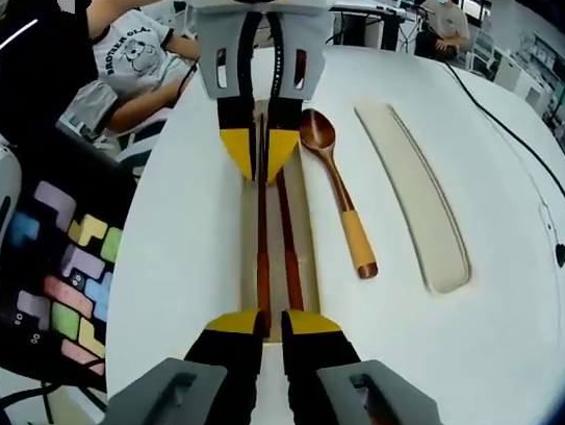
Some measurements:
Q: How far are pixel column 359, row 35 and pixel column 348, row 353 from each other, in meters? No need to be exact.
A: ~2.42 m
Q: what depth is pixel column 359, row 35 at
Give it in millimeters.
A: ~1533 mm
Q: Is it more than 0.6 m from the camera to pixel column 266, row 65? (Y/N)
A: N
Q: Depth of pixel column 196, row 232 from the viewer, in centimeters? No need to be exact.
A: ~18 cm
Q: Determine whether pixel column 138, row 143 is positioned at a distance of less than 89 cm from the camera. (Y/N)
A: Y
